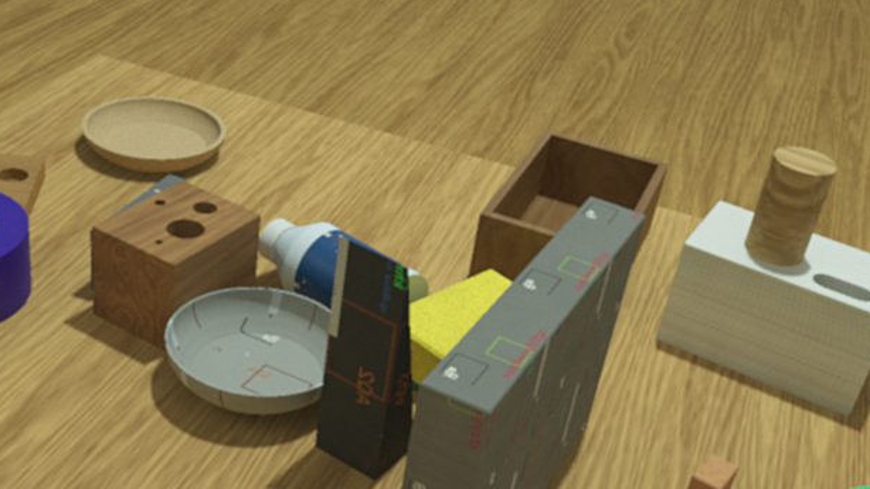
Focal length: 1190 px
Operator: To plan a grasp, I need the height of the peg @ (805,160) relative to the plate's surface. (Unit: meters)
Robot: 0.067
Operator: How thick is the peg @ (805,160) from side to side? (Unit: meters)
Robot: 0.039
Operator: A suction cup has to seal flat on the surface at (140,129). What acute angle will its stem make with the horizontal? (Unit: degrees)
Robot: 89
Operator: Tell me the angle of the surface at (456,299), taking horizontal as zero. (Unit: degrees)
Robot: 0
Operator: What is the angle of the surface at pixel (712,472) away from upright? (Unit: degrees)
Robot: 90
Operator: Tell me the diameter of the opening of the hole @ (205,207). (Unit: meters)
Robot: 0.016
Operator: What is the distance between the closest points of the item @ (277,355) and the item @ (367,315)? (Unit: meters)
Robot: 0.008
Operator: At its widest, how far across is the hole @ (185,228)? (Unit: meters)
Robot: 0.025
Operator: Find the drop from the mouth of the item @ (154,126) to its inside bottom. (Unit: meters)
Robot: 0.017
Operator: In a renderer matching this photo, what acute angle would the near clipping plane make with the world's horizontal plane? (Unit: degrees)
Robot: 60
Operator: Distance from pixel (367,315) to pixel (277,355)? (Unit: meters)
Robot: 0.139
